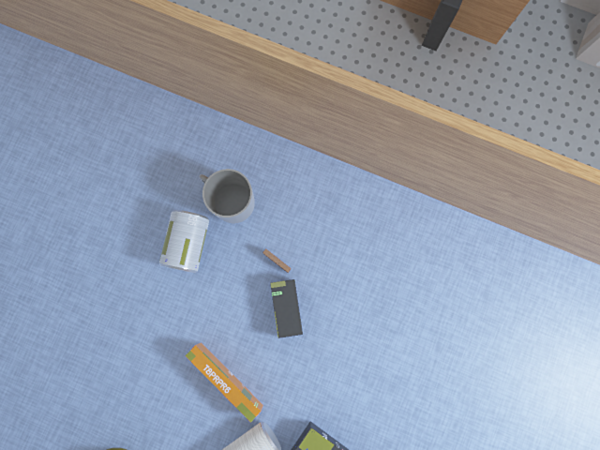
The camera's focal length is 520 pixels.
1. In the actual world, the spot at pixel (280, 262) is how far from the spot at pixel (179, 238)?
19.7 cm.
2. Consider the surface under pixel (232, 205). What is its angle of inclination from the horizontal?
0 degrees.
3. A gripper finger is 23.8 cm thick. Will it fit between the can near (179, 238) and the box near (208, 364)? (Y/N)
N.
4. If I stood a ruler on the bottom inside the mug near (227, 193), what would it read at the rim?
9.6 cm.
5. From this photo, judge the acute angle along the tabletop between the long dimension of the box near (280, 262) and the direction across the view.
38 degrees.
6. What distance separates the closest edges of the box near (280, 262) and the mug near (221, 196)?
7.4 cm.
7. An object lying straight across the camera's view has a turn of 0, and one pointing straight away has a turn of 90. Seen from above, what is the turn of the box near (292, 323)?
81 degrees.
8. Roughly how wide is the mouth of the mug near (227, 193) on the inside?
8.5 cm.
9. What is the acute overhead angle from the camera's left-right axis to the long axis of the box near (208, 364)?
44 degrees.
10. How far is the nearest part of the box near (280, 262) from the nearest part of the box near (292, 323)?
1.6 cm.
